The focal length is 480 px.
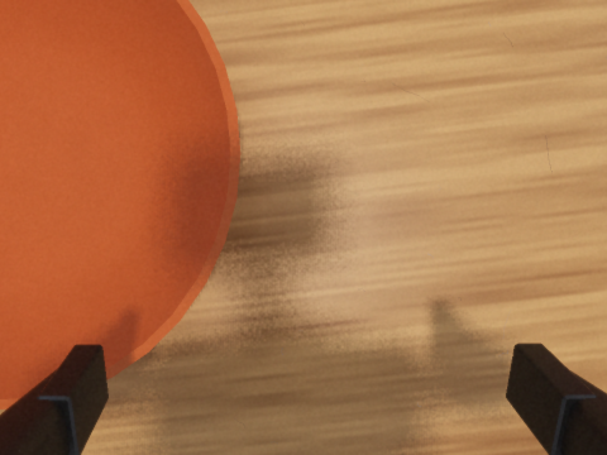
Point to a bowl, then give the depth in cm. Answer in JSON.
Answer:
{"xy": [36, 187], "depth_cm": 17.1}

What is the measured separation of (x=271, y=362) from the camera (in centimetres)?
17.9

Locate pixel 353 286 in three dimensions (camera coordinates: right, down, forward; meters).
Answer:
(0.018, 0.022, 0.180)

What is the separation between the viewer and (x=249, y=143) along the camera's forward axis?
0.18m

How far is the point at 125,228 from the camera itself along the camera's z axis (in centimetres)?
17.2

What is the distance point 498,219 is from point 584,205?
0.03 m

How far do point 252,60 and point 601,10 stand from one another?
0.421 feet

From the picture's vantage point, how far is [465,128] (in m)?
0.18

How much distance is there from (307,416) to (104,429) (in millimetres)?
77

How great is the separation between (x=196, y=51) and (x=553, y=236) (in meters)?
0.14

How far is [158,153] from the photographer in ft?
0.56

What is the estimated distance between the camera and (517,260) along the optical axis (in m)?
0.18

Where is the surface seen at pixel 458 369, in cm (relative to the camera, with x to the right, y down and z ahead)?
(5.7, 5.2, 18.2)

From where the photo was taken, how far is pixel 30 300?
0.550ft

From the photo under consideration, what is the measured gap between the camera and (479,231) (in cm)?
18.2
